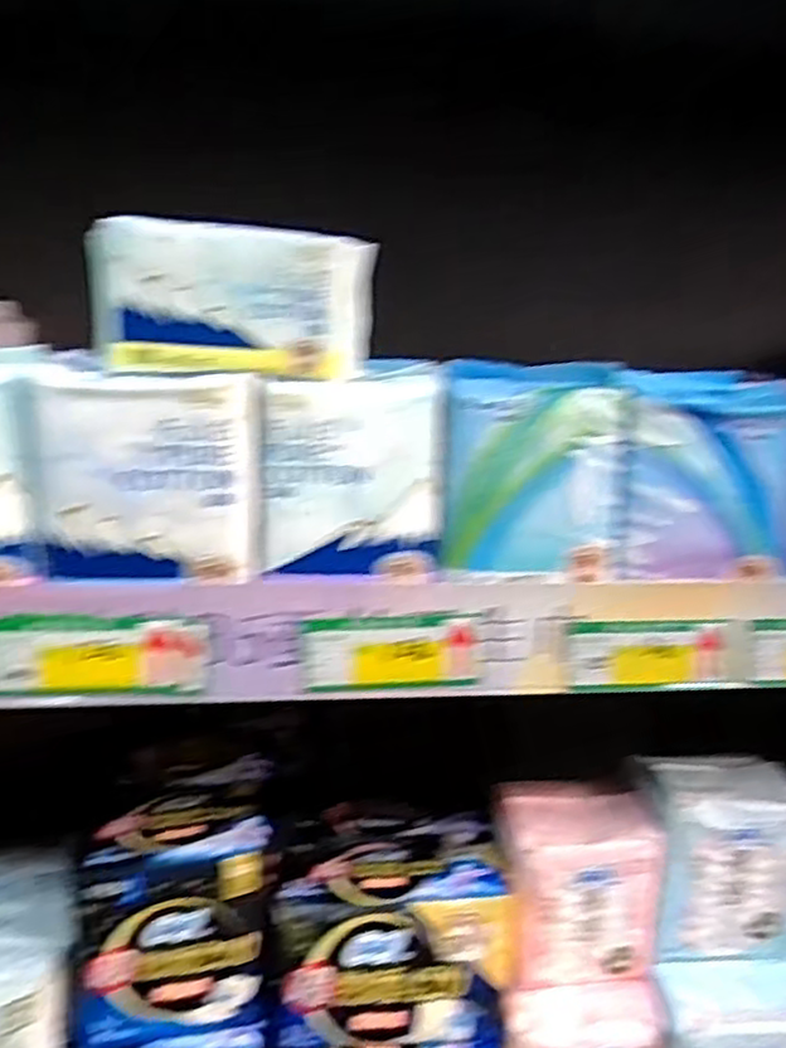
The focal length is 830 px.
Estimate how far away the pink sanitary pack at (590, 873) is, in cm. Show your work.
Edges: (579, 781), (579, 984)
True span: about 13.7 cm
Apparent span = 984 - 781 = 203 px
Depth = focal length * true span / apparent span = 830 * 13.7 / 203 = 56.0 cm
